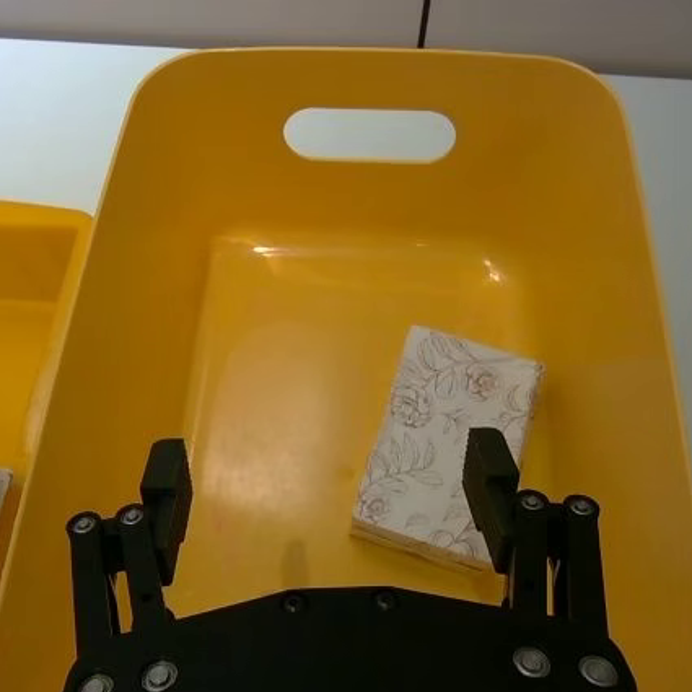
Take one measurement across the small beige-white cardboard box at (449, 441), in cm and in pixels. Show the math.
Real span ≈ 10.2 cm
Edge pixels: (418, 552), (478, 343)
Span in pixels = √((478 - 418)² + (552 - 343)²) = 217 px
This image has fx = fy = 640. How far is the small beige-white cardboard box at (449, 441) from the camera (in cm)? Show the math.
Depth = focal length · real span / span in pixels = 640 · 10.2 / 217 = 30.1 cm
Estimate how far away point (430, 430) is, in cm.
29.0
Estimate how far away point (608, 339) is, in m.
0.25
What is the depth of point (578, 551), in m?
0.14
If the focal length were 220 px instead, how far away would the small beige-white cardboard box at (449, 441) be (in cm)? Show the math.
Depth = focal length · real span / span in pixels = 220 · 10.2 / 217 = 10.3 cm
